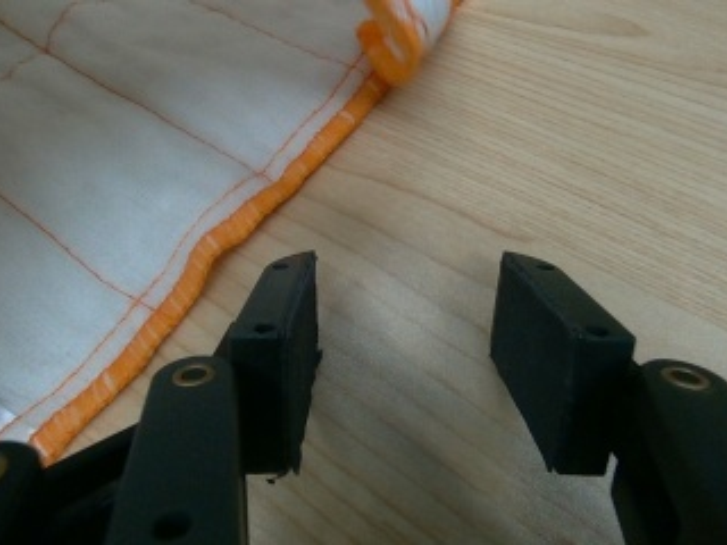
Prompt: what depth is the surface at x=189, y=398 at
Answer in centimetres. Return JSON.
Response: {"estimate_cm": 6.3}

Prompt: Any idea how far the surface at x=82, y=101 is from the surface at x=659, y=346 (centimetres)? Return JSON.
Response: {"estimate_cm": 16.9}

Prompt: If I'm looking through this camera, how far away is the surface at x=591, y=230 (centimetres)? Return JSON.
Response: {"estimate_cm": 12.5}

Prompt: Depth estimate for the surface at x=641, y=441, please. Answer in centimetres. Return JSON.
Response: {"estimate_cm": 6.2}

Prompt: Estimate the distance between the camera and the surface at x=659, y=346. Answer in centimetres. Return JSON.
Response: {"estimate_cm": 11.0}

